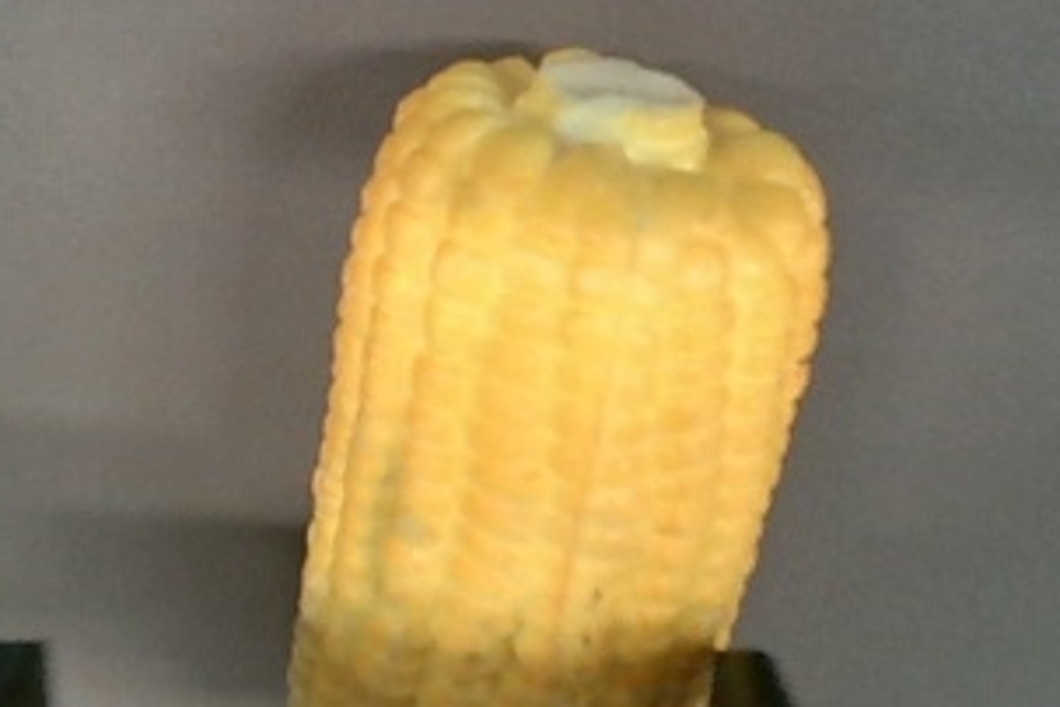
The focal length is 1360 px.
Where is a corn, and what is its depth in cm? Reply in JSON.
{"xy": [557, 411], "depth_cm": 13.0}
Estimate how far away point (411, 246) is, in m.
0.133
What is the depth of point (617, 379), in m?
0.129
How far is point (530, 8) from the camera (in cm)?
16.4
